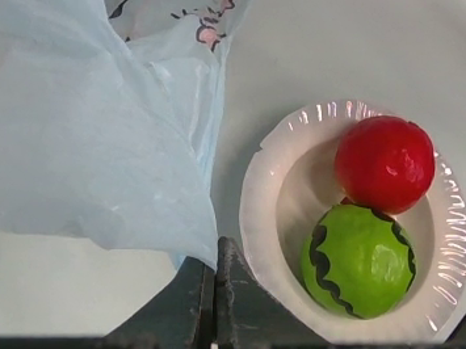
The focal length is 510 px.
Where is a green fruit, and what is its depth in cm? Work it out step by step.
Position in the image: (357, 257)
Edges: (304, 244), (413, 281)
Span in pixels = sqrt((413 - 304)^2 + (281 - 244)^2) = 115 px
Physical span: about 7.8 cm
Depth = focal length * physical span / span in pixels = 510 * 7.8 / 115 = 34.6 cm
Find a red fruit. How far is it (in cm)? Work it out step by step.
Position in the image: (383, 165)
Edges: (337, 148), (432, 177)
Span in pixels = sqrt((432 - 337)^2 + (177 - 148)^2) = 99 px
Physical span: about 7.2 cm
Depth = focal length * physical span / span in pixels = 510 * 7.2 / 99 = 37.1 cm
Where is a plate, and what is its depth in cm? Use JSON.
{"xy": [290, 189], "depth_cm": 41.3}
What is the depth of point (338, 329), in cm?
37.6
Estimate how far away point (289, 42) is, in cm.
46.9
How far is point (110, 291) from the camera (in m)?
0.368
